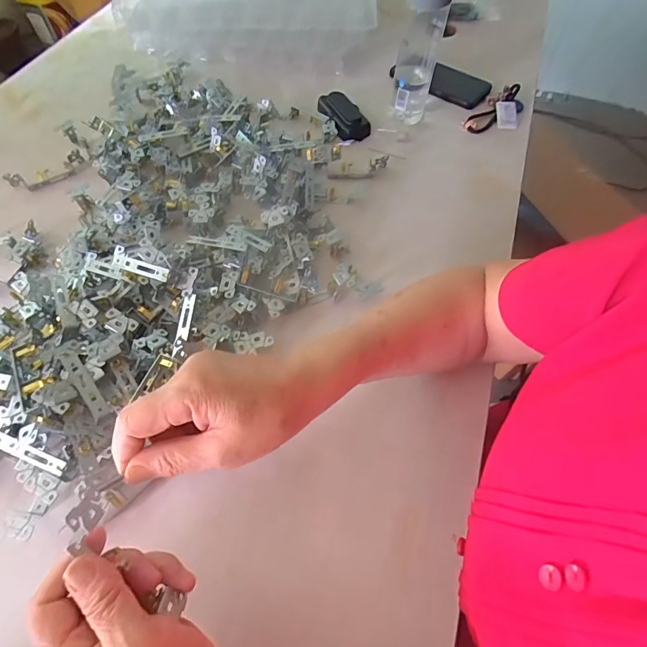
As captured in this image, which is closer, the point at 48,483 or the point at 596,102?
the point at 48,483

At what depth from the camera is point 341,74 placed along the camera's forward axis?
700 millimetres

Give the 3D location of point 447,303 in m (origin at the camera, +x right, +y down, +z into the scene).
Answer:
(0.112, -0.019, 0.367)

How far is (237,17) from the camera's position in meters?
0.69

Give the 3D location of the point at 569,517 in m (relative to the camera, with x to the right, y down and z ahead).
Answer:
(0.138, 0.108, 0.239)

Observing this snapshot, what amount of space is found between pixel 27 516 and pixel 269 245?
0.34 m

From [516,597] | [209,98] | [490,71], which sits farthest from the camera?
[490,71]

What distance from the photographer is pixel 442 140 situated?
64.6 centimetres

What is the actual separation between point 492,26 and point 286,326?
0.82 meters

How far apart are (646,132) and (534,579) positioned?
7.859 ft

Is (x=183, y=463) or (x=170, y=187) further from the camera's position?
(x=170, y=187)

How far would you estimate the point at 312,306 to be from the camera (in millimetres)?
478

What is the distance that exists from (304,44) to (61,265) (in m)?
0.55

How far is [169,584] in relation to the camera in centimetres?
28.3

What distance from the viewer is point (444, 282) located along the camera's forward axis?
380 mm

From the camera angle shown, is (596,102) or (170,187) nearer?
(170,187)

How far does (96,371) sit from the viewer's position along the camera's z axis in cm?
37.2

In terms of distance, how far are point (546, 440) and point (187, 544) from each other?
0.29 m

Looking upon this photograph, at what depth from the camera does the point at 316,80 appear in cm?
71.7

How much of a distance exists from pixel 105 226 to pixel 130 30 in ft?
1.36

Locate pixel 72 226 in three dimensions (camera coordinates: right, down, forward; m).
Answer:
(-0.339, -0.132, 0.527)

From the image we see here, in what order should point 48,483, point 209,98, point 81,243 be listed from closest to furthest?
point 48,483
point 81,243
point 209,98

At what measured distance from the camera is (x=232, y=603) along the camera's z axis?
13.10 inches
